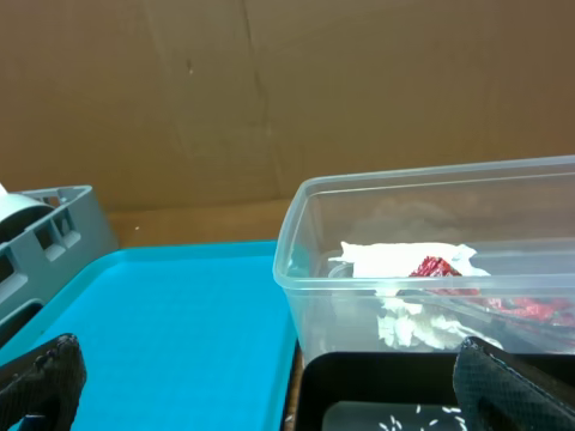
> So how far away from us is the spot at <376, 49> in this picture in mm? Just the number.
527
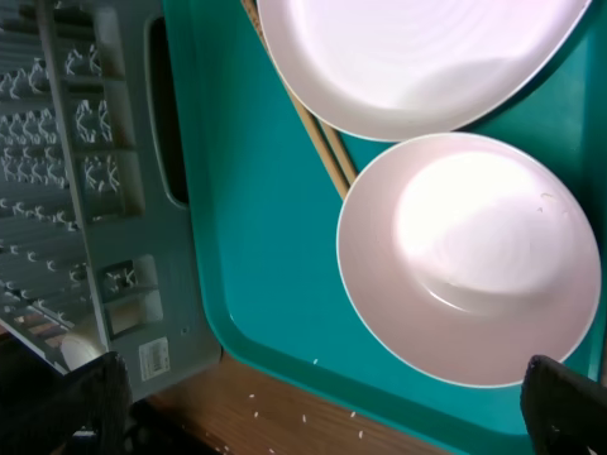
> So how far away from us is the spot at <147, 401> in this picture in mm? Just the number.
550
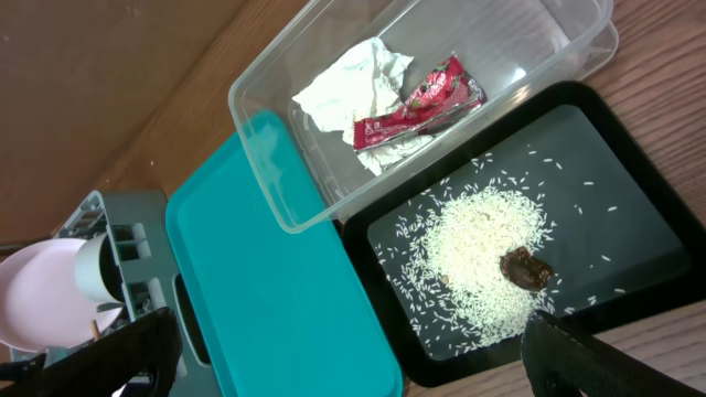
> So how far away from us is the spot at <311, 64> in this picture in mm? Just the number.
415
